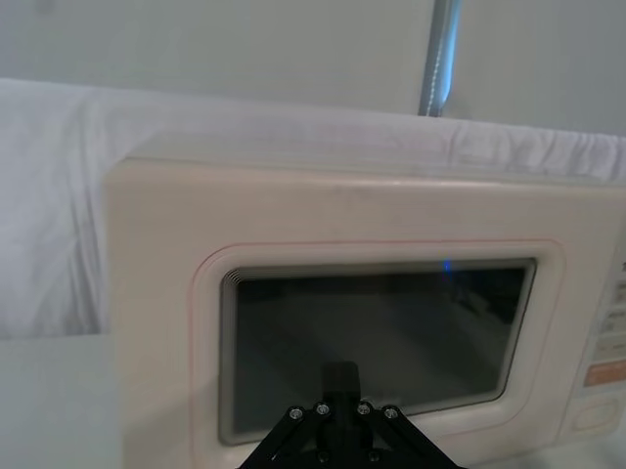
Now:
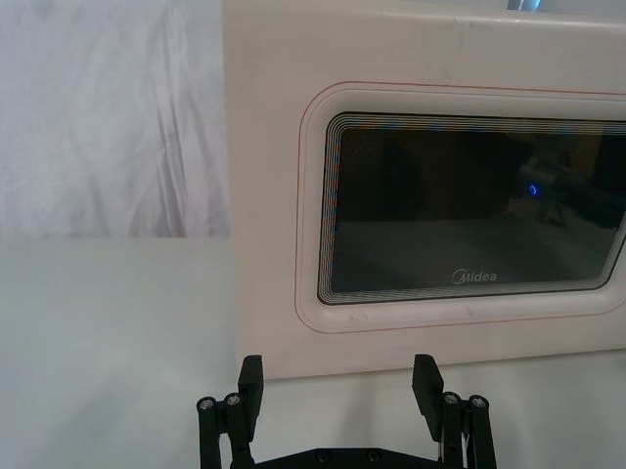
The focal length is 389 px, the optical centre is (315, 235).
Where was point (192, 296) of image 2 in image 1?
[93, 414]
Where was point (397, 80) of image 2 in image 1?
[289, 239]
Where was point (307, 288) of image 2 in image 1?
[206, 436]
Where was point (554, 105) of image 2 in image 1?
[437, 250]
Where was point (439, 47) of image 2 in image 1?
[327, 209]
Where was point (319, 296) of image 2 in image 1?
[221, 439]
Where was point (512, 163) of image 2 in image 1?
[405, 299]
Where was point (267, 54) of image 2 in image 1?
[154, 222]
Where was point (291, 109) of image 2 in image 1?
[182, 270]
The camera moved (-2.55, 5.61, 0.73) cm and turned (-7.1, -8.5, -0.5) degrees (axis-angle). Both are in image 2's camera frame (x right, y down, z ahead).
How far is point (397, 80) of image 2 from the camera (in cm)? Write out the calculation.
Match in image 1: (289, 239)
Lens distortion: small
With the camera's turn undone = (289, 239) rotated by (7.1, 8.5, 0.5) degrees = (347, 191)
Shift in y = 191 - 80 = 111 px
Pixels from centre = 191 - 235 = -44 px
Depth = (focal length * move down - pixels from centre * move ahead) / shift = (389 * 5.61 - (-44) * 0.73) / 111 = (2182.29 - (-32.12)) / 111 = 2214.41 / 111 = 19.9 cm
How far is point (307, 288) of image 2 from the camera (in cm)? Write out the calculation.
Match in image 1: (206, 436)
Lens distortion: small
With the camera's turn undone = (206, 436) rotated by (7.1, 8.5, 0.5) degrees = (269, 373)
Shift in y = 373 - 288 = 85 px
Pixels from centre = 373 - 235 = 138 px
Depth = (focal length * move down - pixels from centre * move ahead) / shift = (389 * 5.61 - 138 * 0.73) / 85 = (2182.29 - 100.74) / 85 = 2081.55 / 85 = 24.5 cm
